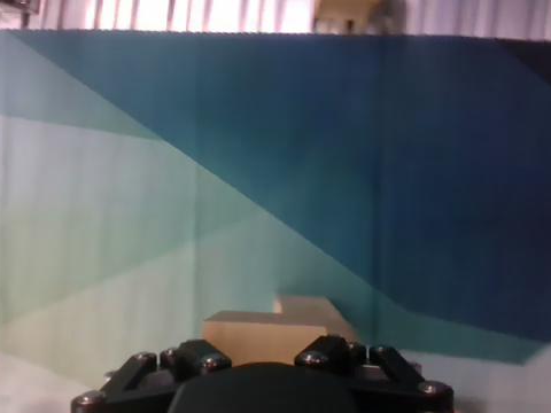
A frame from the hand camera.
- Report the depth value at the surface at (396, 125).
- Approximately 58.5 centimetres
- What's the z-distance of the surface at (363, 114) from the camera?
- Approximately 58.6 centimetres
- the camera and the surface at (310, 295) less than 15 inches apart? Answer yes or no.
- No
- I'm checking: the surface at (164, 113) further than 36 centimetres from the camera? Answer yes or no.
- Yes
